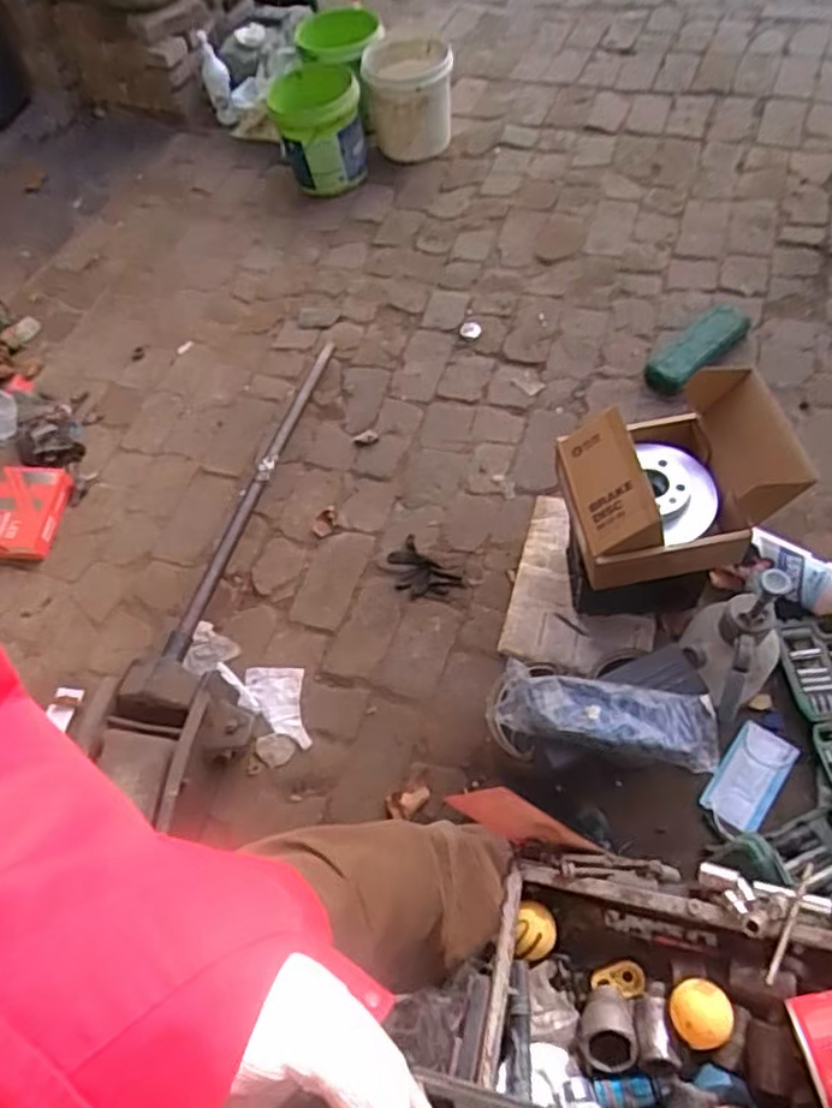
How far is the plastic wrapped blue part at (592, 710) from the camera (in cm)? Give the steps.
Endpoints: (495, 700), (718, 740)
Physical size ≈ 33.6 cm
Size in the image = √((718 - 495)² + (740 - 700)²) = 227 px
Focal length ≈ 750 px
Distance = focal length · physical size / size in the image = 750 · 33.6 / 227 = 111.0 cm
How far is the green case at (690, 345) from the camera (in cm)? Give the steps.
Endpoints: (647, 386), (743, 312)
Physical size ≈ 27.2 cm
Size in the image = √((743 - 647)² + (386 - 312)²) = 121 px
Distance = focal length · physical size / size in the image = 750 · 27.2 / 121 = 168.6 cm
